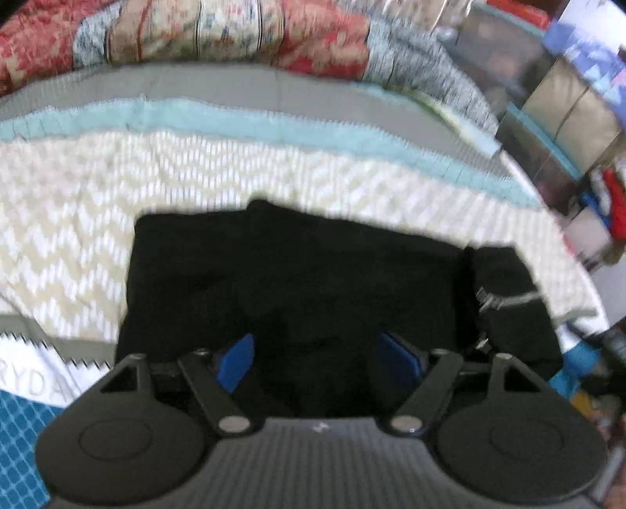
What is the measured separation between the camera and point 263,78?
1.574ft

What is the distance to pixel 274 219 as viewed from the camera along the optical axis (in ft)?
0.70

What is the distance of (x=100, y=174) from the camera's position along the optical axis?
0.737 ft

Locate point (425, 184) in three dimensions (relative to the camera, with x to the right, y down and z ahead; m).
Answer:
(0.158, -0.124, 0.406)

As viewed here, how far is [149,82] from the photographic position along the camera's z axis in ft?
1.16

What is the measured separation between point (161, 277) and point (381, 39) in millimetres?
762

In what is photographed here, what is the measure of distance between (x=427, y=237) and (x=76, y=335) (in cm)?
30.5

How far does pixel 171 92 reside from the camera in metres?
0.35

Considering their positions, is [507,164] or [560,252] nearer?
[560,252]

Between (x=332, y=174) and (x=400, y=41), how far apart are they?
0.62 m

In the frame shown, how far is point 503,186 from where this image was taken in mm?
562

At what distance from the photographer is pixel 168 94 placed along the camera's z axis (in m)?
0.35

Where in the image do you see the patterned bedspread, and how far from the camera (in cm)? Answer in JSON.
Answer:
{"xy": [78, 204], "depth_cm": 19.4}

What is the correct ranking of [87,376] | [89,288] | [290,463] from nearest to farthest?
[290,463]
[87,376]
[89,288]

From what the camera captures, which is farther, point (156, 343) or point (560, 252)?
point (560, 252)

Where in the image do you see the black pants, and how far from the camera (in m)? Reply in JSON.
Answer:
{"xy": [297, 282], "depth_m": 0.196}

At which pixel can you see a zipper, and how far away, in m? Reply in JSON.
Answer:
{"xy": [508, 301], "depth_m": 0.238}

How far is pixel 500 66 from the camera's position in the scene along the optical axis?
799mm

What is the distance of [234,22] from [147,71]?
195mm

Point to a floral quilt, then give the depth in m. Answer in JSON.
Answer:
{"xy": [219, 31], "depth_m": 0.404}

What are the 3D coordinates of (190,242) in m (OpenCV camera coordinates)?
(-0.088, -0.016, 0.184)
